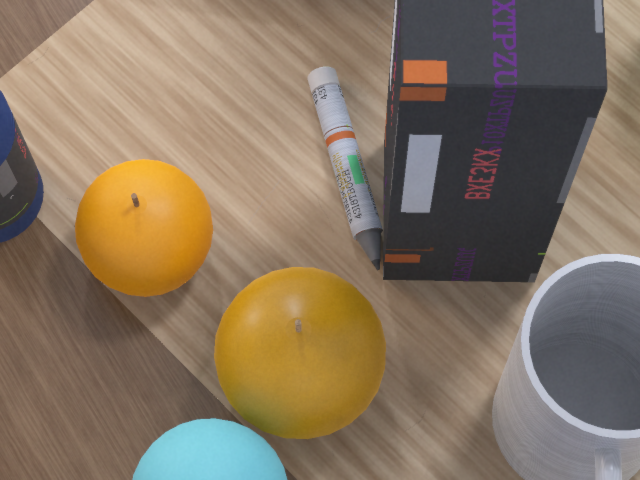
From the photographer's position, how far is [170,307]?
71.0 centimetres

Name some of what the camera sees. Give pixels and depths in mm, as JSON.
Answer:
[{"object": "marker", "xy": [346, 161], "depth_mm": 720}]

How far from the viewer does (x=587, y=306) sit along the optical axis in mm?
648

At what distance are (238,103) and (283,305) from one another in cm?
14.3

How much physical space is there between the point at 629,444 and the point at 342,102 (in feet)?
0.765

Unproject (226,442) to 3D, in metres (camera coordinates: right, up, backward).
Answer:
(-0.038, -0.082, -0.627)

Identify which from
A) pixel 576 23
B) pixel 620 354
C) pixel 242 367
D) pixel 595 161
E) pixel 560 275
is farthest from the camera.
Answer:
pixel 595 161

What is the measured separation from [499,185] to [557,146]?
0.042m

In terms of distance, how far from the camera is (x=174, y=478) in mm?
618

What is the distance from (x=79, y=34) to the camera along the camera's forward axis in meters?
0.760

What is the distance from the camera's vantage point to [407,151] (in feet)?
1.888

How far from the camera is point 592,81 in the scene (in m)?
0.523

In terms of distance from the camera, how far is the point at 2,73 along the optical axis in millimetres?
753

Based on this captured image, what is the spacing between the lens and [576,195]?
72.8 cm

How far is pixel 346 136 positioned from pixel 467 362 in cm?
12.0

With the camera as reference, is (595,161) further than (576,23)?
Yes

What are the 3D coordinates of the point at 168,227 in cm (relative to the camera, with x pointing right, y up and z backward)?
(-6.5, 0.5, -66.7)

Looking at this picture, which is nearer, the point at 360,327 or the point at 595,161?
the point at 360,327
